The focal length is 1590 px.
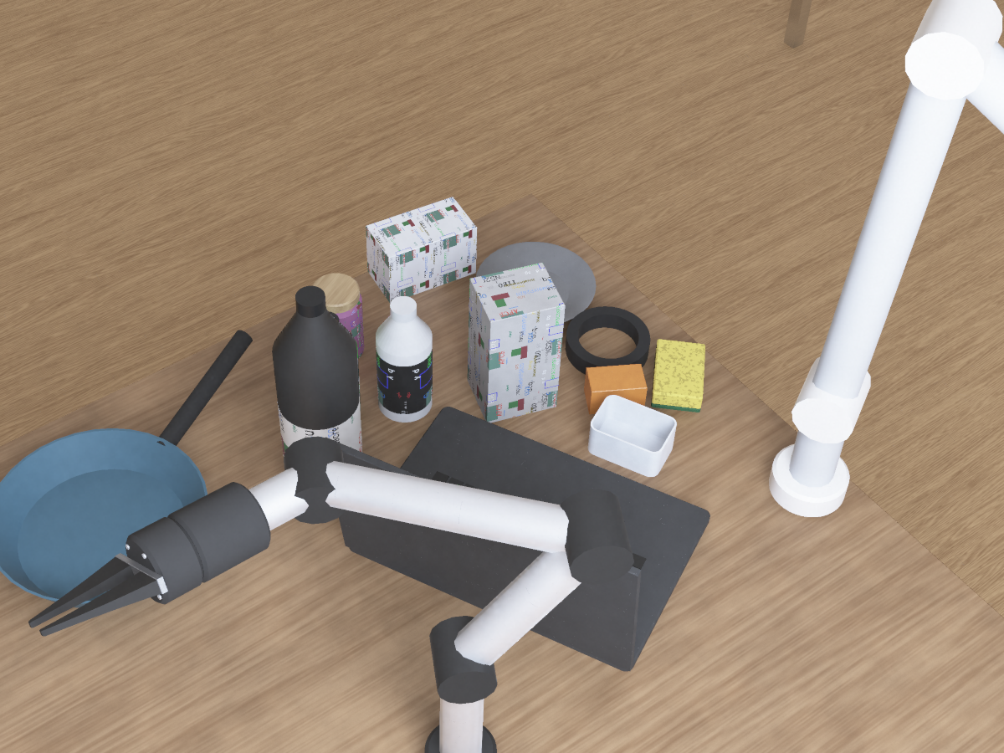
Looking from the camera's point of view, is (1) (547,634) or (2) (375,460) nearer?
(2) (375,460)

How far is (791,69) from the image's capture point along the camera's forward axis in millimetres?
3716

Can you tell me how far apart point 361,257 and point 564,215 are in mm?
441

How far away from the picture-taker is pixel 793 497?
70.82 inches

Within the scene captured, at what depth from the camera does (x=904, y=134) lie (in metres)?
1.432

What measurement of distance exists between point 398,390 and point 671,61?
208.0 centimetres

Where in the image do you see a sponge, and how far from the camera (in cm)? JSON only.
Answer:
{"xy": [678, 376], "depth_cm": 192.3}

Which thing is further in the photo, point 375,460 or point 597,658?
point 597,658

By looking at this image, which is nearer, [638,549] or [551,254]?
[638,549]

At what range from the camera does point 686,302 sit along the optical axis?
10.448 feet

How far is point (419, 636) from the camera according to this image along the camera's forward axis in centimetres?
169.5

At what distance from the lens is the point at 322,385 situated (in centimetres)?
163.0

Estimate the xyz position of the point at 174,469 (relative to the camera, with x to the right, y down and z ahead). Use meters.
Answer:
(-0.372, 0.106, 1.804)

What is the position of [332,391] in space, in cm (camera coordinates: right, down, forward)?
(-17.5, 1.5, 164.3)

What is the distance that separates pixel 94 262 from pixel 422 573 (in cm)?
172.0

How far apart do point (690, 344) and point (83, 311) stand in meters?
1.566

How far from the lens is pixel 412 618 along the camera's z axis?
1.709 meters

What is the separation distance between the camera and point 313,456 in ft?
4.723
